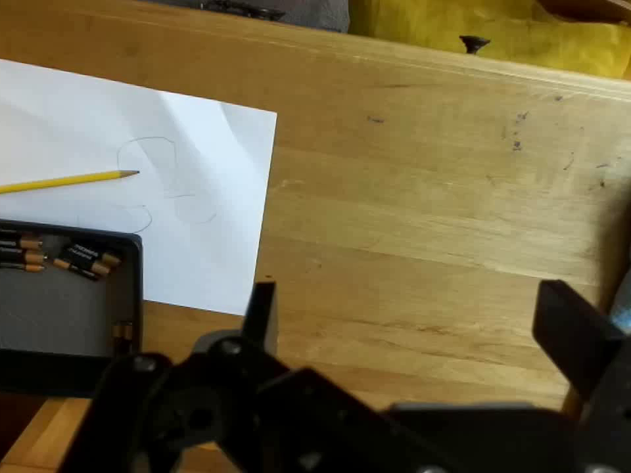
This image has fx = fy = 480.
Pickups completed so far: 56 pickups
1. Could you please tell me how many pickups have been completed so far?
56 pickups.
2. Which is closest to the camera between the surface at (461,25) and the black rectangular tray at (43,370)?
the black rectangular tray at (43,370)
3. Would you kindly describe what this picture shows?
A black gripper is held over a wooden surface with a sheet of white paper, a yellow pencil and a dark tray holding some batteries.
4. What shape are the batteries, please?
The batteries are cylindrical.
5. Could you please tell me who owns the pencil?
Sorry, the photo can't show that.
